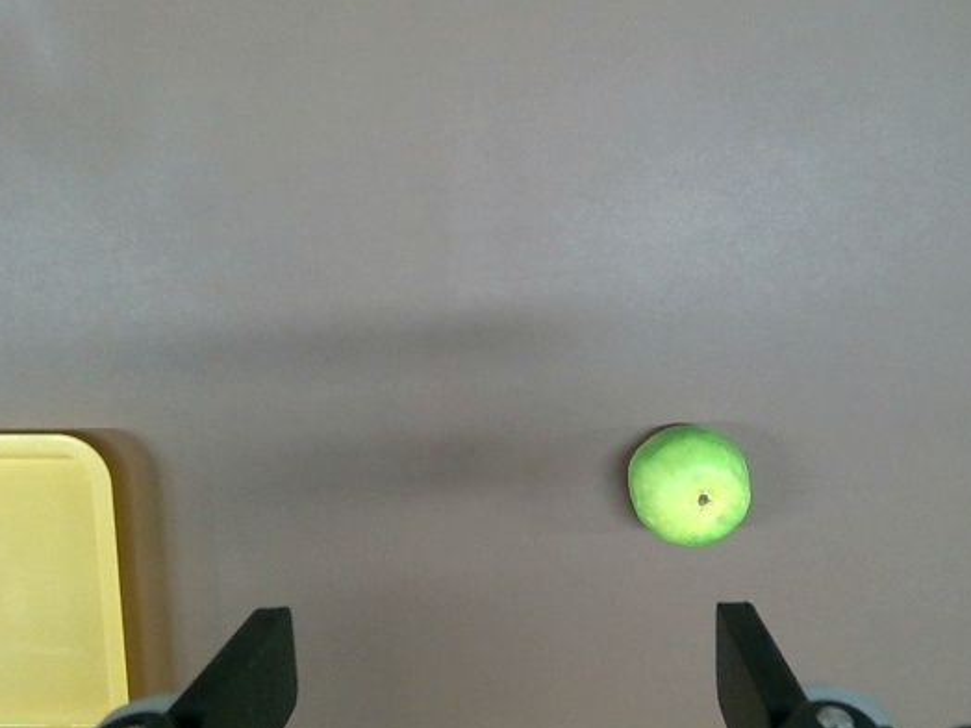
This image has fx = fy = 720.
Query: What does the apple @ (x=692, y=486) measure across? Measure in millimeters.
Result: About 78 mm across.
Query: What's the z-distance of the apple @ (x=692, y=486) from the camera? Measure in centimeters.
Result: I'd estimate 44.5 cm.
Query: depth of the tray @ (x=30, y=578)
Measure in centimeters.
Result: Looks like 54.1 cm.
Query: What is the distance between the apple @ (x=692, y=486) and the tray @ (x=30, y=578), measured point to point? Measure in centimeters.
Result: Best guess: 50.1 cm.
